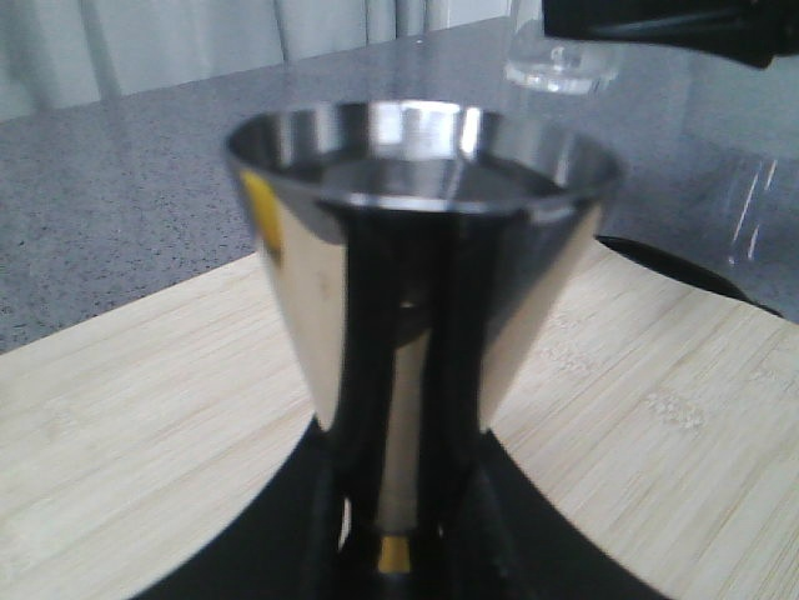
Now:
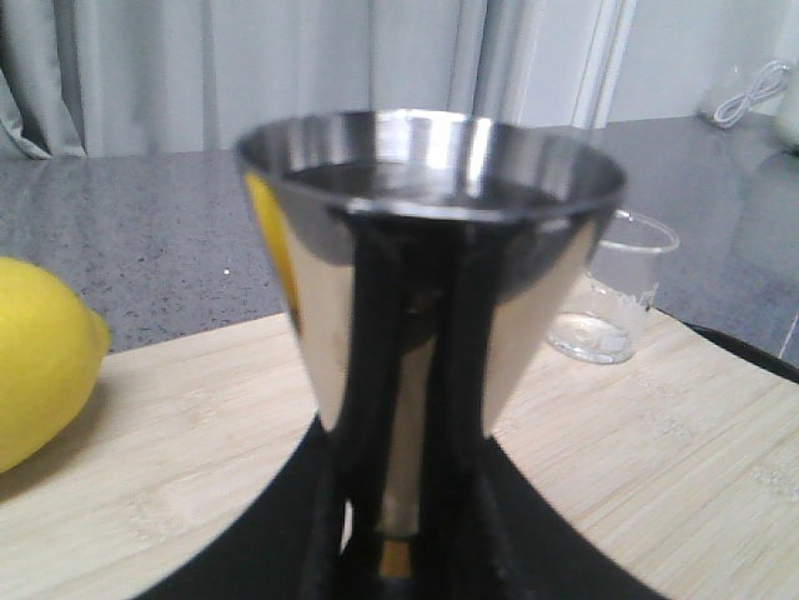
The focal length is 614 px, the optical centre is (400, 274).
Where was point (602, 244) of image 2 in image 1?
hidden
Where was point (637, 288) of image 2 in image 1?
hidden
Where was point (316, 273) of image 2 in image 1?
moved
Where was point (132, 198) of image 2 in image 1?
[16, 170]
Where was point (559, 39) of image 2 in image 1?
out of view
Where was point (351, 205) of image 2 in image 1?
moved
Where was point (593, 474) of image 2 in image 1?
hidden
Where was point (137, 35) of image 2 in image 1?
out of view
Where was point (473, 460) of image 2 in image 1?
on the gripper
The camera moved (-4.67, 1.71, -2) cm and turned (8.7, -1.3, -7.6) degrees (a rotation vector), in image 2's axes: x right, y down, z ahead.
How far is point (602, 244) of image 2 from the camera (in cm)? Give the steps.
Same point in image 1: hidden, so can't triangulate
Depth by eye ≈ 26.6 cm
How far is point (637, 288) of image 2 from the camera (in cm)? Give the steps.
Same point in image 1: hidden, so can't triangulate
Depth by eye ≈ 27.5 cm
